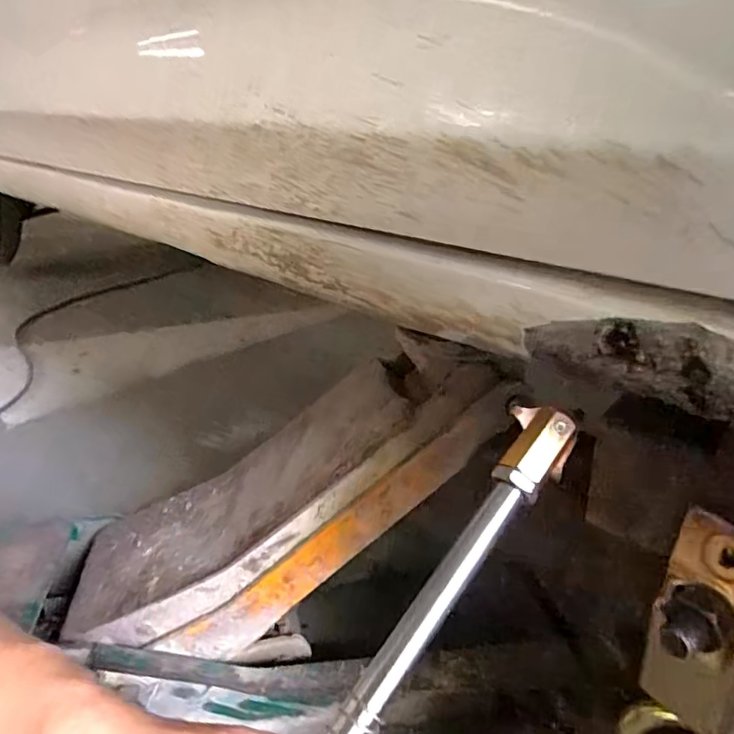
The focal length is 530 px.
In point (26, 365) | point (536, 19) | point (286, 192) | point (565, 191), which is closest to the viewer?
point (536, 19)

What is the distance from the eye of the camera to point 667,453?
28.6 centimetres

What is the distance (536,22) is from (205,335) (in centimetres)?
111.2

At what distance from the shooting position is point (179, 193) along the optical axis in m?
0.502

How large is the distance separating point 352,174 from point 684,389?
22.0 cm

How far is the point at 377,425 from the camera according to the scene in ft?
1.359

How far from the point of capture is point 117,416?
92.8cm

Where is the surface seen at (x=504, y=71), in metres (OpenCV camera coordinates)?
(0.064, -0.136, 0.244)

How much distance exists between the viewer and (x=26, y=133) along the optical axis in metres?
0.688

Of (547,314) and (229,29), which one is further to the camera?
(229,29)

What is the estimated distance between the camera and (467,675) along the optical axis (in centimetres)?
44.0

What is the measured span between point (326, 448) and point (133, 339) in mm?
919

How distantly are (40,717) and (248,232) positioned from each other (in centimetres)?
34.1

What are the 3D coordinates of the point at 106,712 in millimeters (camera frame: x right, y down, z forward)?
(-105, 139, 212)

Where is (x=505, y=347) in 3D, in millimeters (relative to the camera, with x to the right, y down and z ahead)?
(78, -11, 297)

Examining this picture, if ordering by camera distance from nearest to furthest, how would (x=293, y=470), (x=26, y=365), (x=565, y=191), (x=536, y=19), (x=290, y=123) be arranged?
(x=536, y=19), (x=565, y=191), (x=290, y=123), (x=293, y=470), (x=26, y=365)

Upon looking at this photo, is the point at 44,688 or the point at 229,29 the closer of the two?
the point at 44,688

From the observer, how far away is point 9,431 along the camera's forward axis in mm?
852

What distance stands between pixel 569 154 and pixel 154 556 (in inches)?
16.41

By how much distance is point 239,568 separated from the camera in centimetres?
40.7

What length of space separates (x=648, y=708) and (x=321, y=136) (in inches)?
15.09

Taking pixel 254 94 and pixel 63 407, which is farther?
pixel 63 407

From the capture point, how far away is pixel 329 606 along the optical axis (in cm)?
56.4
